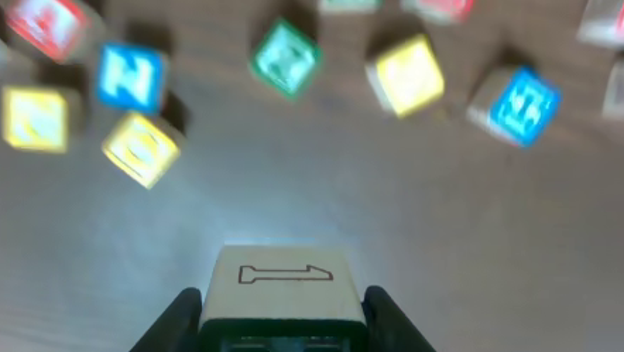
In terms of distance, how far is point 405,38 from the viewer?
0.894ft

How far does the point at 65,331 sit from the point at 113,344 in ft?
0.11

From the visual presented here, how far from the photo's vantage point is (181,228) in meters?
0.28

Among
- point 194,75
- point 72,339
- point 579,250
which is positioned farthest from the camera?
point 579,250

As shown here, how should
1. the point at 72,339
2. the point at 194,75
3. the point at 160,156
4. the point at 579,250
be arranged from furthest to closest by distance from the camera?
the point at 579,250 > the point at 72,339 > the point at 194,75 > the point at 160,156

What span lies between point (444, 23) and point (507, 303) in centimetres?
19.1

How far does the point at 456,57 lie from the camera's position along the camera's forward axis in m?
0.28

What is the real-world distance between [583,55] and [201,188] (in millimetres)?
247

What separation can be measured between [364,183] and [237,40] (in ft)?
0.38

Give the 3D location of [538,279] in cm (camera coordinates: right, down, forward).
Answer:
(15.1, 6.9, 32.4)

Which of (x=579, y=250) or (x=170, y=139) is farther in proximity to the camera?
(x=579, y=250)

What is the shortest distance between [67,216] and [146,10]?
0.14 meters

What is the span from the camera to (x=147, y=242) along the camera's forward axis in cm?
28.5

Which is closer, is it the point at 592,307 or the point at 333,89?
the point at 333,89

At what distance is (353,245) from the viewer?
11.89 inches

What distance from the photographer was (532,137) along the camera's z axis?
10.45 inches

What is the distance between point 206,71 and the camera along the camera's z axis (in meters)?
0.26

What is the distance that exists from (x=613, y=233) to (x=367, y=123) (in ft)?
0.60

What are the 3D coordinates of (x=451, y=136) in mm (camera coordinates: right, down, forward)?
(85, -25, 291)

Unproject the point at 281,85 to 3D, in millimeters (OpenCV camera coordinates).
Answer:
(-16, -48, 241)

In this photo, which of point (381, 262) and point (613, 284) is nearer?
point (381, 262)

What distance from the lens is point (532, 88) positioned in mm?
258

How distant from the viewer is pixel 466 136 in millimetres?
292
